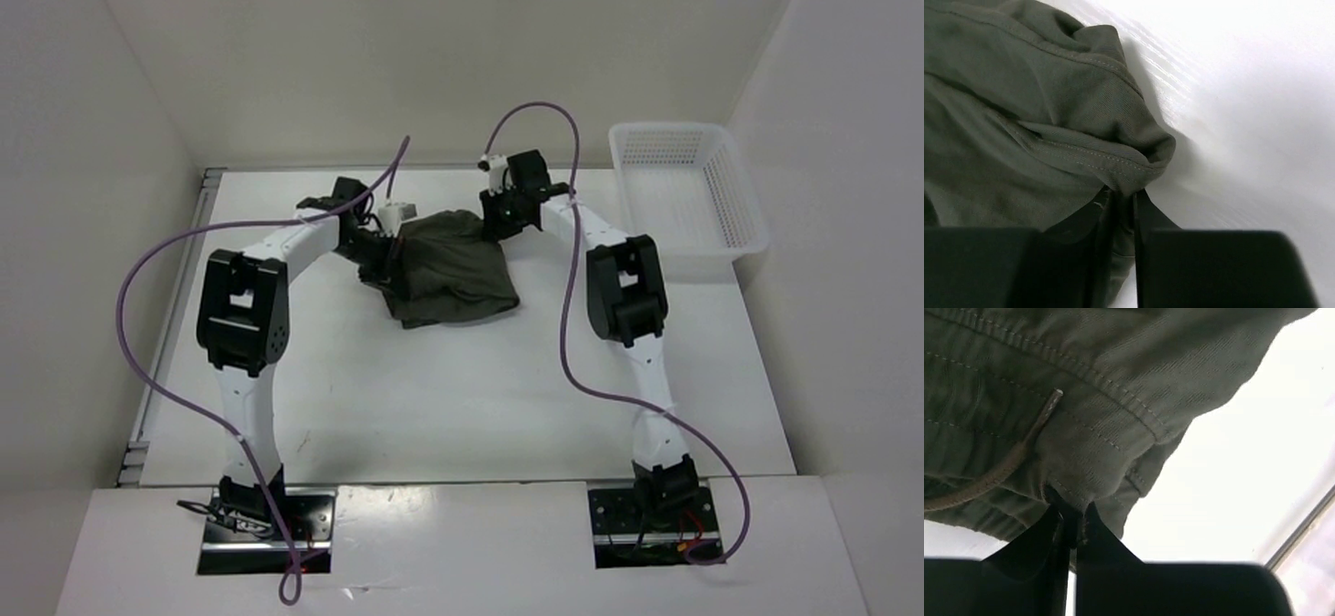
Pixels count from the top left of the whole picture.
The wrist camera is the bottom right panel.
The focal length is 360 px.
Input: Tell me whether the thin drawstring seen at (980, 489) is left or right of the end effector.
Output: Left.
